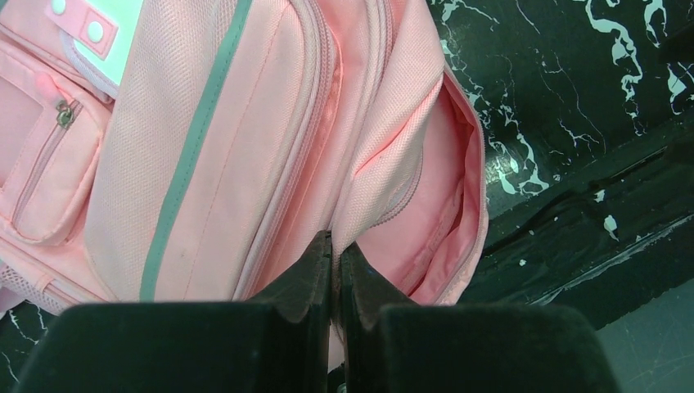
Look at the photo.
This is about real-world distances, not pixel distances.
Please determine how far apart the spot at 223,175 and the spot at 494,224 are. Answer: approx. 268 mm
Tell me which of the spot at 399,107 and the spot at 625,286 sits nearer to the lens. Answer: the spot at 399,107
depth check: the spot at 545,37 vs the spot at 18,223, which is farther Answer: the spot at 545,37
What's the distance between the spot at 545,37 and the spot at 399,107? Answer: approx. 279 mm
Which of the two, the spot at 494,224 or the spot at 223,175, is further from the camera? Answer: the spot at 494,224
How much distance separates the camera from the spot at 572,241? Answer: approx. 338 mm
